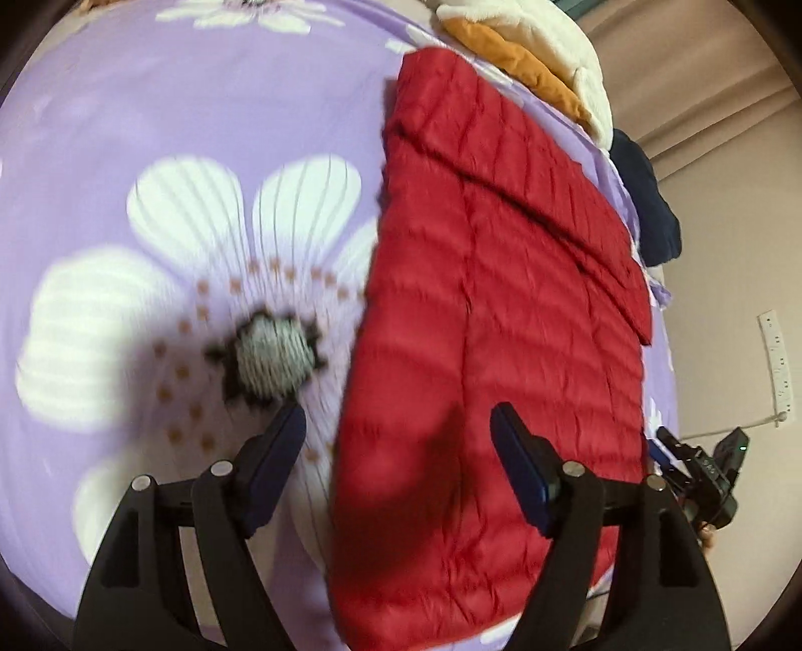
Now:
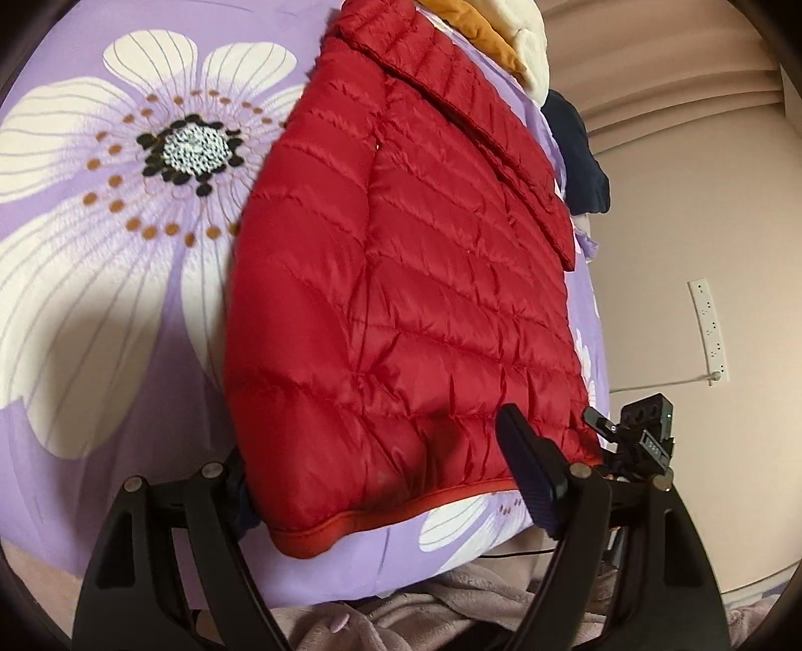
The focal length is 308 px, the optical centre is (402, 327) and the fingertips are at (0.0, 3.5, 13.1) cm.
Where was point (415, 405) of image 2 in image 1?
[492, 571]
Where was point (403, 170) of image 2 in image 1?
[495, 332]
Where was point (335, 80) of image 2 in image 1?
[412, 223]
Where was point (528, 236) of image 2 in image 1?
[609, 333]
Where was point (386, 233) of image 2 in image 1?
[480, 427]
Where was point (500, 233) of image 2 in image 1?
[586, 363]
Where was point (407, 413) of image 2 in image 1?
[484, 580]
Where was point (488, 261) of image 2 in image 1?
[572, 404]
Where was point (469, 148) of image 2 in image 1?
[554, 254]
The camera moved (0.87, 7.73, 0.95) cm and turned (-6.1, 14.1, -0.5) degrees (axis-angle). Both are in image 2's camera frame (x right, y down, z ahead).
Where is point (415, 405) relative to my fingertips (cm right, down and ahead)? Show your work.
Same point in image 1: (492, 571)
Lens distortion: too large to triangulate
Estimated depth ≈ 12.1 cm
Right of the camera = (x − centre x) × depth ÷ focal length = (415 − 402) × 12.1 ÷ 308 = 0.5 cm
Down from the camera = (y − centre y) × depth ÷ focal length = (405 − 327) × 12.1 ÷ 308 = 3.1 cm
Offset = (right, down, depth) − fingertips = (0.5, 3.1, 12.1) − (0.0, 3.5, 13.1) = (0.5, -0.4, -1.0) cm
Between the fingers? yes
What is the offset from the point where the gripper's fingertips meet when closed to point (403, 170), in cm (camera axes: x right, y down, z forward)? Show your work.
Same point in image 1: (495, 332)
Lens distortion: too large to triangulate
Estimated depth ≈ 16.5 cm
Right of the camera ≈ 0.0 cm
Down from the camera ≈ -9.3 cm
Offset = (right, down, depth) − fingertips = (0.0, -9.3, 16.5) − (0.0, 3.5, 13.1) = (0.0, -12.8, 3.4) cm
Between the fingers? no
